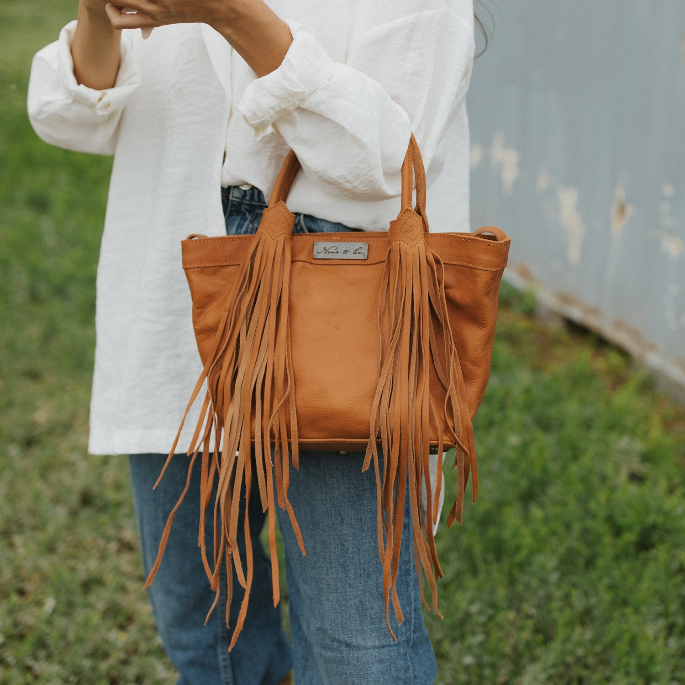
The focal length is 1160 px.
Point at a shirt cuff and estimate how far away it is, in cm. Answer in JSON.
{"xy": [286, 81], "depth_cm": 114.7}
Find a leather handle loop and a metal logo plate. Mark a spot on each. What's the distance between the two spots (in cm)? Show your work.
Leather handle loop: at (407, 172), depth ≈ 121.7 cm
Metal logo plate: at (340, 250), depth ≈ 123.5 cm
Offset in the image plane ≈ 10.6 cm
Depth offset = 123.5 - 121.7 = 1.8 cm
Straight-line distance = √(offset in the image plane² + depth offset²) = √(10.6² + 1.8²) = 10.8 cm
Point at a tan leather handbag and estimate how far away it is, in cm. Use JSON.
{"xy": [340, 365], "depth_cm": 121.3}
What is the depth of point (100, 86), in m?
1.371
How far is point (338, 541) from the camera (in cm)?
129.2
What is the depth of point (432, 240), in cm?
121.5
